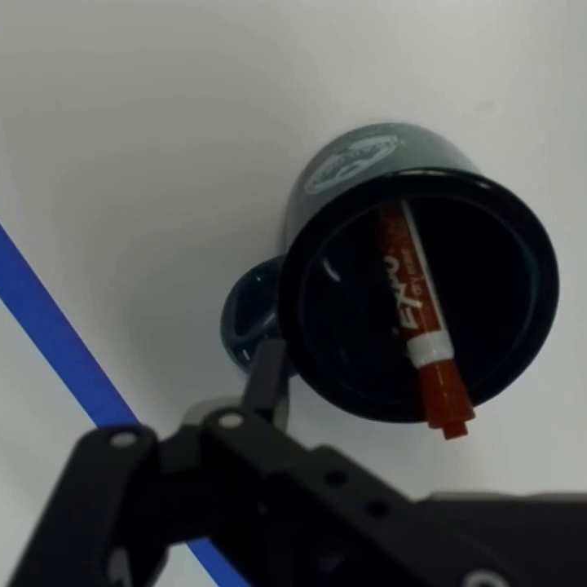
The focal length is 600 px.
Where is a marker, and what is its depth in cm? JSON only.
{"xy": [421, 319], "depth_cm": 22.4}
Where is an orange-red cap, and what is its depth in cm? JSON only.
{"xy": [443, 390], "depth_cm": 21.7}
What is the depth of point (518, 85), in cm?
26.6
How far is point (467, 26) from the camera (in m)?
0.253
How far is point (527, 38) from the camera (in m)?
0.257
